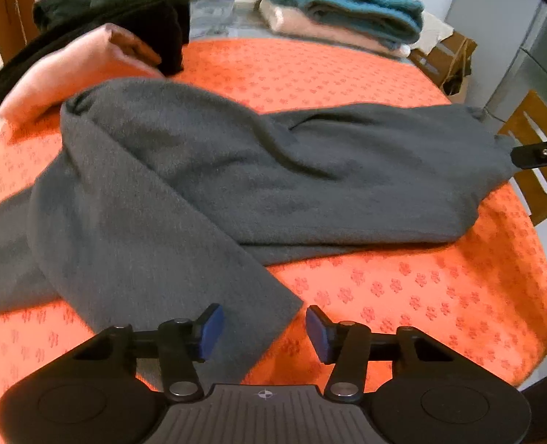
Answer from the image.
how far is the spot at pixel (x=88, y=122) from the spot at pixel (x=171, y=85) in real life 6.9 centimeters
How much distance separates the camera from the spot at pixel (x=130, y=73)? 23.8 centimeters
Which of the two, the spot at pixel (x=135, y=302) or the spot at pixel (x=171, y=85), is further from the camera? The spot at pixel (x=171, y=85)
